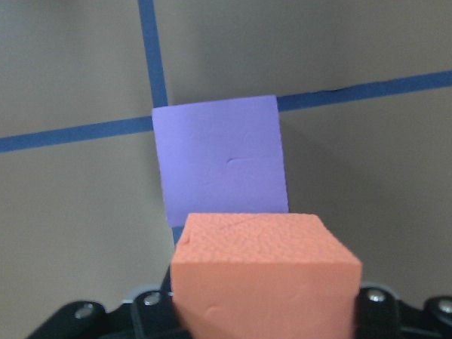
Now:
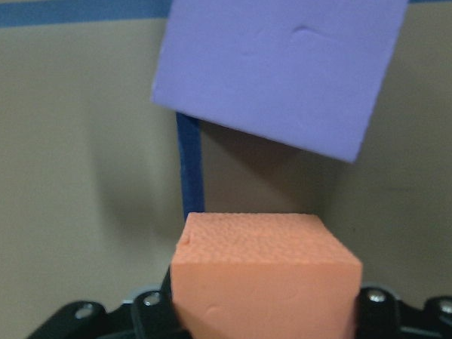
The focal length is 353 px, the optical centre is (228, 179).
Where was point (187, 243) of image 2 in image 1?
moved
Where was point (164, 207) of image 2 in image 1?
[162, 253]
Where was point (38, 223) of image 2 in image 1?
[78, 270]
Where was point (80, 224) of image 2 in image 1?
[106, 269]
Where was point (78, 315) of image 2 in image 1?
on the gripper
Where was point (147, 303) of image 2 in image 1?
on the gripper
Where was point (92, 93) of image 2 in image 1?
[109, 181]
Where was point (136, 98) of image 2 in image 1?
[139, 182]
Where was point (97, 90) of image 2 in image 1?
[113, 178]
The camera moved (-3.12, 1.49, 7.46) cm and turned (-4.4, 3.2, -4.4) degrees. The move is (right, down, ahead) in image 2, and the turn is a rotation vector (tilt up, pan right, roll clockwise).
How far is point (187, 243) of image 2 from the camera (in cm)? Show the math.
In image 1: it moved, so can't triangulate
Depth by eye: about 12.0 cm
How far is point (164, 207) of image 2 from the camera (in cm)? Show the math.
In image 1: (162, 253)
Lens distortion: small
Without the rotation = (162, 253) rotated by (4.4, -3.2, 4.4) degrees = (138, 220)
Disparity in x = 138 - 164 = -26 px
Pixels from centre = 138 - 228 = -90 px
Depth = (focal length * move right - pixels from centre * move ahead) / disparity = (353 * (-3.12) - (-90) * 7.46) / (-26) = (-1101.36 - (-671.4)) / (-26) = -429.96 / (-26) = 16.5 cm
